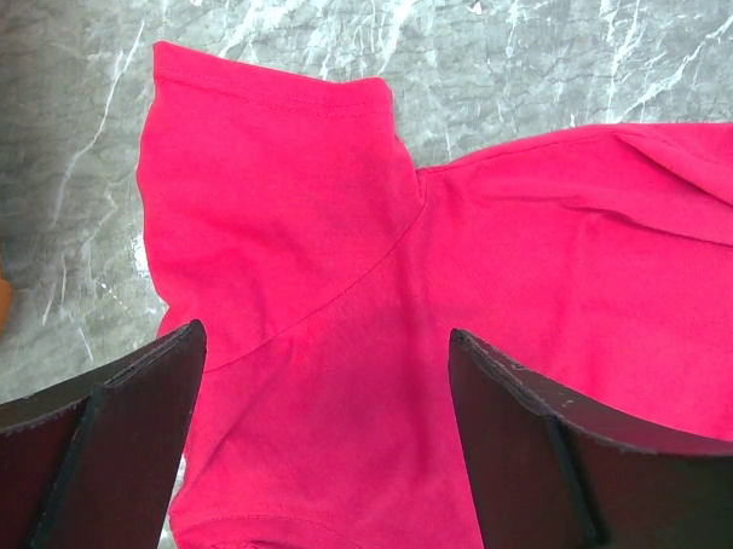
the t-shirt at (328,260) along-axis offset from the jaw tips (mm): 108
